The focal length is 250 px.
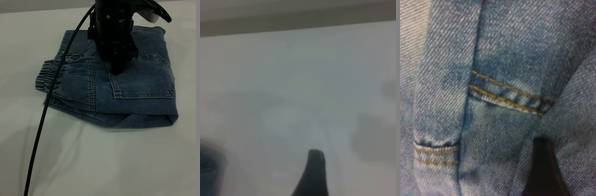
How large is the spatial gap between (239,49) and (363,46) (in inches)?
7.89

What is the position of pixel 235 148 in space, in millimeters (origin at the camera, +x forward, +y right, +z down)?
(398, -100, 82)

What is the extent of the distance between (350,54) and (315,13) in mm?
92

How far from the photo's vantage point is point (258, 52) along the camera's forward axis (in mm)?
408

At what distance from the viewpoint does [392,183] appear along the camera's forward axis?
0.344 meters

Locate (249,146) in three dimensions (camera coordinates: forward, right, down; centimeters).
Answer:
(39.2, -7.7, 7.7)

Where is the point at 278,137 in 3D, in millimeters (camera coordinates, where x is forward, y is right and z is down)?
(384, -31, 61)

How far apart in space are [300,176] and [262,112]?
0.114 metres

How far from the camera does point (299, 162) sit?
37.2 centimetres

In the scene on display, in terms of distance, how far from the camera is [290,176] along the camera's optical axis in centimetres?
37.1

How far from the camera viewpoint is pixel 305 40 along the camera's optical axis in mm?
396

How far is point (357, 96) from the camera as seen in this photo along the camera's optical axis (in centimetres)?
36.7

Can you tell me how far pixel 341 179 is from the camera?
0.357 metres

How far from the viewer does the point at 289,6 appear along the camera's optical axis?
0.409m

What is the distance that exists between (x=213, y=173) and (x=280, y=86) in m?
0.173

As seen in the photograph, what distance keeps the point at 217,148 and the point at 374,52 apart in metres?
0.286

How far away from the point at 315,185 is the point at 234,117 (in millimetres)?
330

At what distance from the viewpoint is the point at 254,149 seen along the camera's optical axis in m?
0.390
